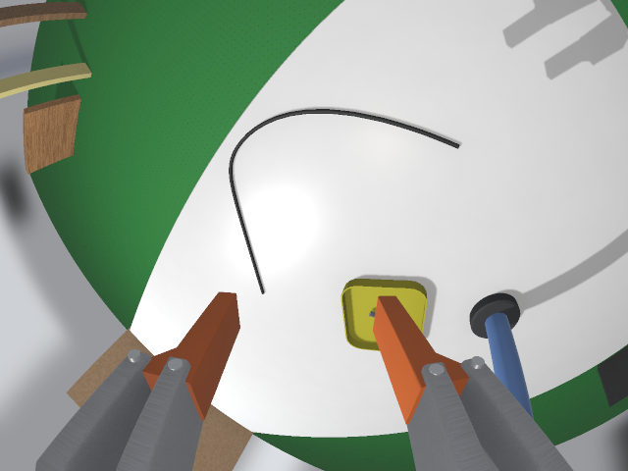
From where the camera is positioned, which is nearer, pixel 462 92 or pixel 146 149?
pixel 462 92

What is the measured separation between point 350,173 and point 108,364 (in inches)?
54.68

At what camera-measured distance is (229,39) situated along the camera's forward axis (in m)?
0.866

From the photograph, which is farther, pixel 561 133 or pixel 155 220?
pixel 155 220

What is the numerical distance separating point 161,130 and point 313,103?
4.380 feet

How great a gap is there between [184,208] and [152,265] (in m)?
1.830

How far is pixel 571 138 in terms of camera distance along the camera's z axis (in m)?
0.192

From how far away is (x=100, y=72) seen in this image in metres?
1.150

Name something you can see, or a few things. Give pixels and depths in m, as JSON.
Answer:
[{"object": "tray", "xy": [366, 303], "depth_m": 0.415}]

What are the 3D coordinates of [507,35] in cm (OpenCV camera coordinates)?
(22.5, -23.2, 17.2)

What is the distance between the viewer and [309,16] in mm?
738

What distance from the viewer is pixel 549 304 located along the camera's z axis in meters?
0.297

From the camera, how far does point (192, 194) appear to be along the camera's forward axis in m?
0.436

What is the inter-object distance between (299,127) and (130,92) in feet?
5.240

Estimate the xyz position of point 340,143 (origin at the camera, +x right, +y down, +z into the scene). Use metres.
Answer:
(0.033, -0.117, 0.312)

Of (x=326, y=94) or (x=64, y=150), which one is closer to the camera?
(x=326, y=94)

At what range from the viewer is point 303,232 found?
1.289 ft

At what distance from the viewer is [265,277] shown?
0.468 m
